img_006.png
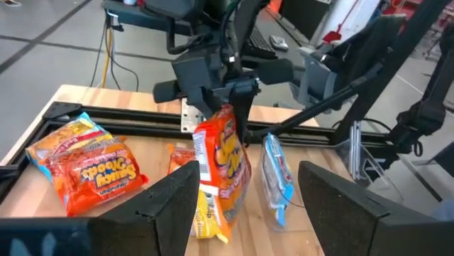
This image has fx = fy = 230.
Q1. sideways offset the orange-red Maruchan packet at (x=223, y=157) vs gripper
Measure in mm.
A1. Left: 16 millimetres.

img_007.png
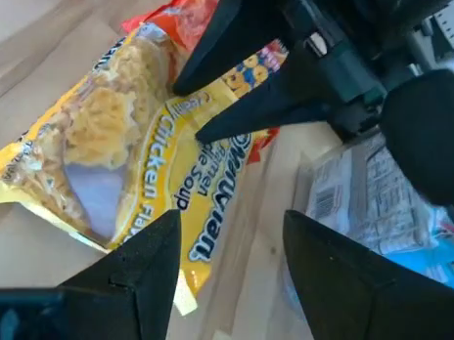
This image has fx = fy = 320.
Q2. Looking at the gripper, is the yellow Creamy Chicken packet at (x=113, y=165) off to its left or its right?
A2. Left.

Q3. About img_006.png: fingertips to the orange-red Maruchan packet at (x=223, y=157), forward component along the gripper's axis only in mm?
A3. 109 millimetres.

